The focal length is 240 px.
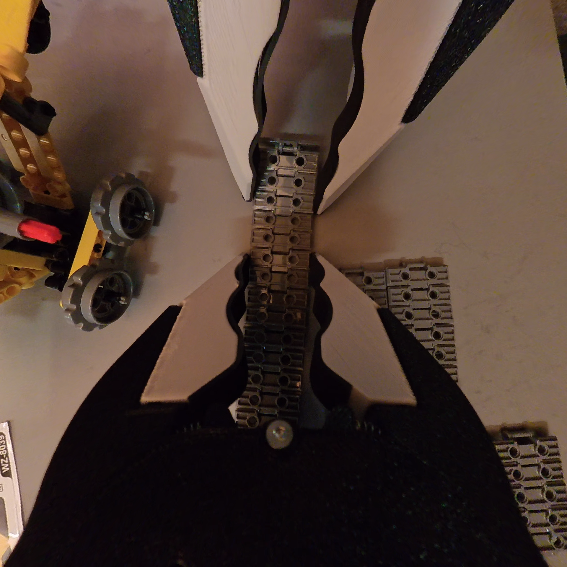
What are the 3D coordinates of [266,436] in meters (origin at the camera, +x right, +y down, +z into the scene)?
(-0.004, 0.034, 0.052)

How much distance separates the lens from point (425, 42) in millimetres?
73

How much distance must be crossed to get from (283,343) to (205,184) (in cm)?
11.6

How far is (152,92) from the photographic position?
0.535 ft

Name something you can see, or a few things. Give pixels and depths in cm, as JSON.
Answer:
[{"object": "red pin", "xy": [38, 230], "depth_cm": 6.5}, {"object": "long grey track strip", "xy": [277, 306], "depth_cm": 14.6}, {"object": "pale tabletop", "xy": [445, 190], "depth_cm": 15.8}]

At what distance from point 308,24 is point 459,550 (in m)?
0.260

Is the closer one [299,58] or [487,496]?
[487,496]

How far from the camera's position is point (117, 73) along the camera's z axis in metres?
0.164

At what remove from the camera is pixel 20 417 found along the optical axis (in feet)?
0.476

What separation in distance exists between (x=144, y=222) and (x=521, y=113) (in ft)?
0.850

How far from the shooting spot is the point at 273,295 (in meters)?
0.146

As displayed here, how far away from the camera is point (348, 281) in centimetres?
10.9

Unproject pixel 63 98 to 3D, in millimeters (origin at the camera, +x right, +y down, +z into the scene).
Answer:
(-150, -126, 162)

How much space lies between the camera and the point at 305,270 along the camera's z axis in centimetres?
14.7

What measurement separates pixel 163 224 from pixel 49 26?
0.322 feet

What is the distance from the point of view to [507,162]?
0.159m

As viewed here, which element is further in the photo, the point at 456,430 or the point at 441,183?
the point at 441,183

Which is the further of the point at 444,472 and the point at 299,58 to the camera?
the point at 299,58
